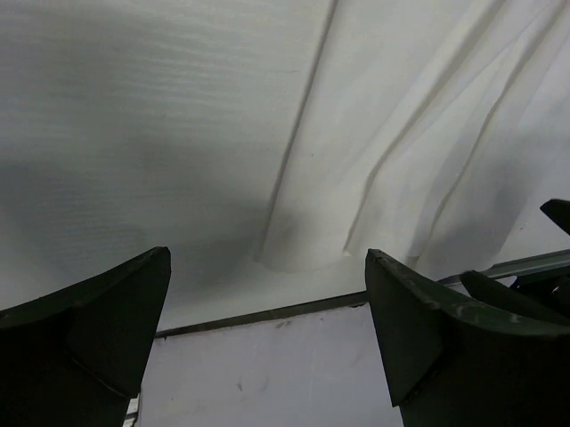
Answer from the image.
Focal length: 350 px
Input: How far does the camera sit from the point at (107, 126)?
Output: 13.3 centimeters
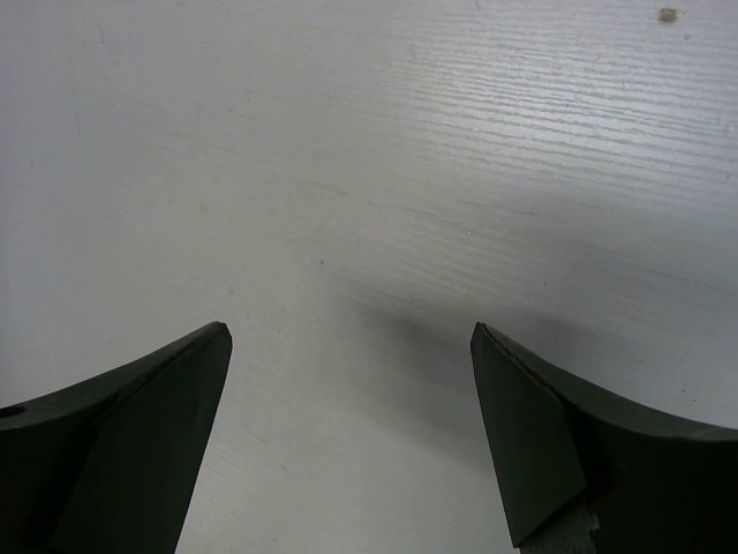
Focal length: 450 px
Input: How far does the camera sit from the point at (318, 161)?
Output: 24.2 centimeters
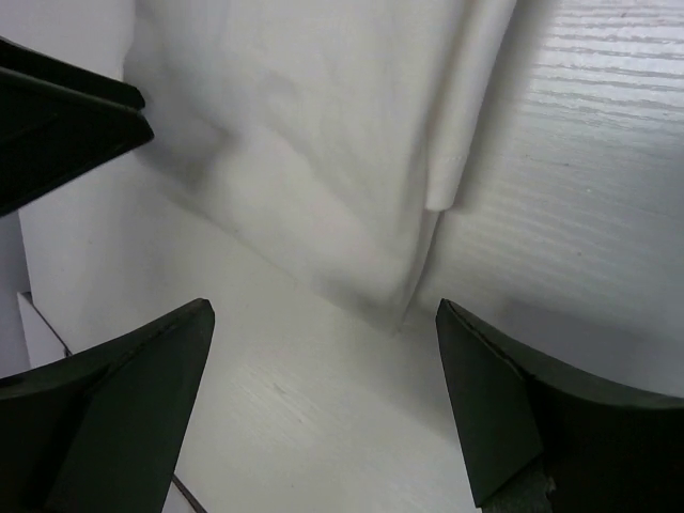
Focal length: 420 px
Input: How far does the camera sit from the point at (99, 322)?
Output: 48.5 centimeters
